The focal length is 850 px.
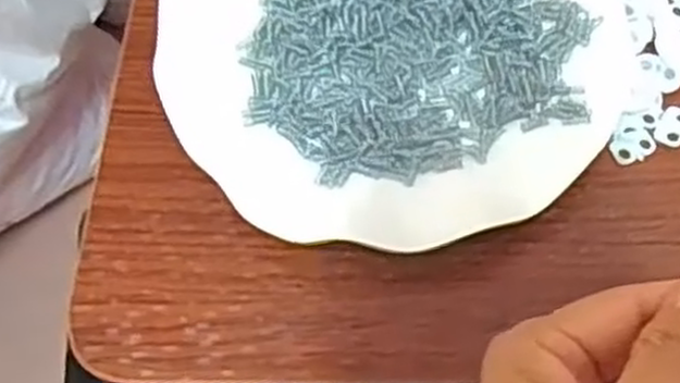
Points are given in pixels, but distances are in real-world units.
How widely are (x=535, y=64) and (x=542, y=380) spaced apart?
14.9cm

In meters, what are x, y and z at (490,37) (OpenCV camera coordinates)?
(0.063, -0.065, 0.347)

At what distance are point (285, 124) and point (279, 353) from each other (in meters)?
0.09

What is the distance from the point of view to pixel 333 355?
31.4cm

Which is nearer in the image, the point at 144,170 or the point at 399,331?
the point at 399,331

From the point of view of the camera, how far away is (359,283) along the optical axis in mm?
324

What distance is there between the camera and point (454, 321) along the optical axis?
0.32 m

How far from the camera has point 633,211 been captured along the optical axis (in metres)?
0.33

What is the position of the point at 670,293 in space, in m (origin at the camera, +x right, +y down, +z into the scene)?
(0.097, 0.030, 0.238)

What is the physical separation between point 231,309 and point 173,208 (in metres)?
0.05

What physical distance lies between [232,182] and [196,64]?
0.06 meters

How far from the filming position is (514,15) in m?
0.35

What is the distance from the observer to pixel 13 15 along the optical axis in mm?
662

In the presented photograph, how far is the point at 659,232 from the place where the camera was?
320 millimetres

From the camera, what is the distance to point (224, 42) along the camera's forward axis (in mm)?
352

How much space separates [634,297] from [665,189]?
9.9 cm

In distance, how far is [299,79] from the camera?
347mm

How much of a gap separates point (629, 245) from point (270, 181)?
5.48 inches

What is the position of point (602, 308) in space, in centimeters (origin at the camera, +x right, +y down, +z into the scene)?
(7.8, 3.5, 24.4)
